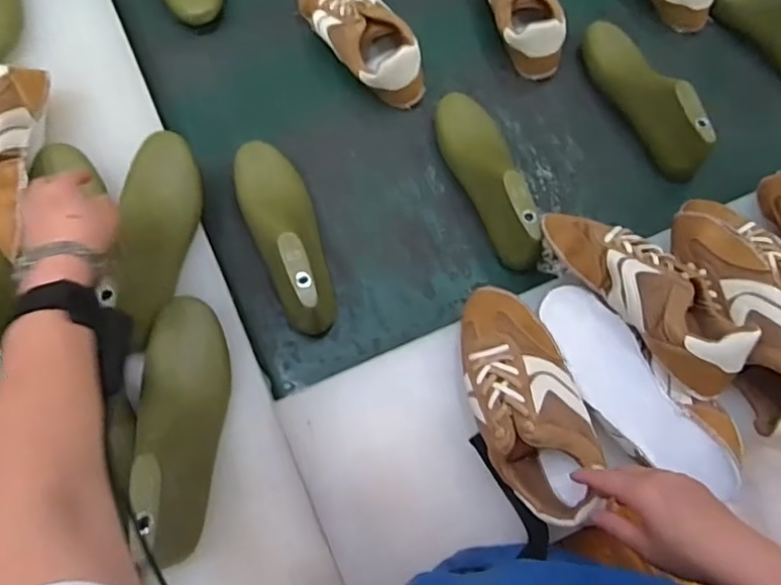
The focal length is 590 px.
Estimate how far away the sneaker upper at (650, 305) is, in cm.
59.8
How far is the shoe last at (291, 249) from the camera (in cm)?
68.0
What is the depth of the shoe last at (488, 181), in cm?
72.0
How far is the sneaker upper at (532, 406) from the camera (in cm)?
58.2
